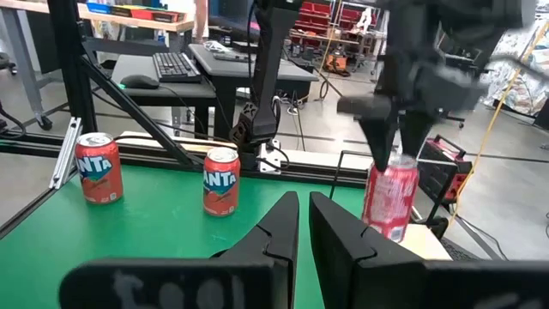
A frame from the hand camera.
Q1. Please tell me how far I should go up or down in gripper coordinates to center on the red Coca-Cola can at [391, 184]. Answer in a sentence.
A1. You'd move 10.5 centimetres down.

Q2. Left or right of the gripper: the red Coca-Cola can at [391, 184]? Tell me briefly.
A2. Right, that's it.

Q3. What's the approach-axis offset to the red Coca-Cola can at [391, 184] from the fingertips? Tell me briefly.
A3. 22.6 centimetres ahead.

